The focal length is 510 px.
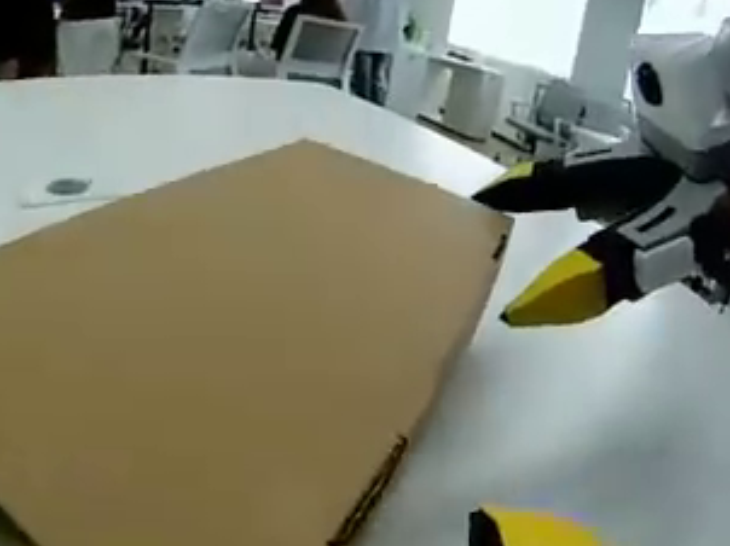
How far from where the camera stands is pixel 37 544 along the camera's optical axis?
0.238 ft

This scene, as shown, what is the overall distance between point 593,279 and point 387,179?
0.144 m

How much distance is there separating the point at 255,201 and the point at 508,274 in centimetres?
30.6

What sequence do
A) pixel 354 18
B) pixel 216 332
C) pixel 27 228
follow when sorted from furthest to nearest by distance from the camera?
pixel 354 18 > pixel 27 228 > pixel 216 332

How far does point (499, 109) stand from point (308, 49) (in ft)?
8.679

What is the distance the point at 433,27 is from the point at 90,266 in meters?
6.238

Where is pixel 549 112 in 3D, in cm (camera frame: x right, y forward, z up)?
(175.1, 430.0, 142.4)

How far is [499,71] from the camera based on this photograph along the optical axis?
482.6 centimetres

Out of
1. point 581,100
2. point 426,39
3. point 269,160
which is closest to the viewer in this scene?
point 269,160

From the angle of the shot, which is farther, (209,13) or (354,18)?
(354,18)

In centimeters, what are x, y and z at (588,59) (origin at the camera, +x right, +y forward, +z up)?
(235.3, 444.8, 206.5)

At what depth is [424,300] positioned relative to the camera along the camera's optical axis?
0.627ft

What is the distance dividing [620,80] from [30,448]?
5.287 m

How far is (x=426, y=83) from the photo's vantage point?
4.712 metres

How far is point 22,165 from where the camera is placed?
0.425m

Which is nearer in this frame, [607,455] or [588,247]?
[588,247]

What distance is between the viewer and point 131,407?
0.109 metres

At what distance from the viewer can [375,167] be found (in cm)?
32.2

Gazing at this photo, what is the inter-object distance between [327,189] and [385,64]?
3626mm

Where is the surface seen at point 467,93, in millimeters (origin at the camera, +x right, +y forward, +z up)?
(1064, 4685, 1703)

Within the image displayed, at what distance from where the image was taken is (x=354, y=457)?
0.118 m

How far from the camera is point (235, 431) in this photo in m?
0.113
